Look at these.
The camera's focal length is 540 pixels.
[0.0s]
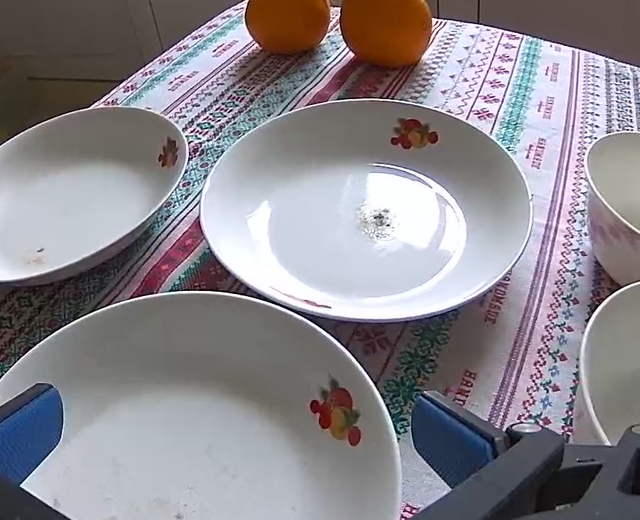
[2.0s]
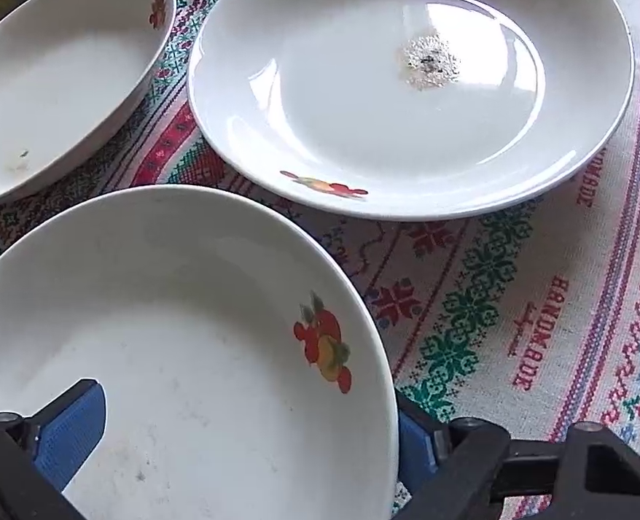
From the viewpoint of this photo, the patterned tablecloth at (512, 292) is 7 inches away.
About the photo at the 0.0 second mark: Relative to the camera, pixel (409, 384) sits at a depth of 10 inches.
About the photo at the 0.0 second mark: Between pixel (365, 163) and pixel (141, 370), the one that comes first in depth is pixel (141, 370).
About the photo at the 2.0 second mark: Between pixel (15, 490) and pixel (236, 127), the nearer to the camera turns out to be pixel (15, 490).
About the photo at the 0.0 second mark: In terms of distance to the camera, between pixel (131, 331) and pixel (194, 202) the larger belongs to pixel (194, 202).
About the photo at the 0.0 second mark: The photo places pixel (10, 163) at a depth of 14 inches.
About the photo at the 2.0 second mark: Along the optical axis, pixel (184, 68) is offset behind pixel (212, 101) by 2 inches.
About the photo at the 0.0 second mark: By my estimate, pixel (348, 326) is 11 inches from the camera.
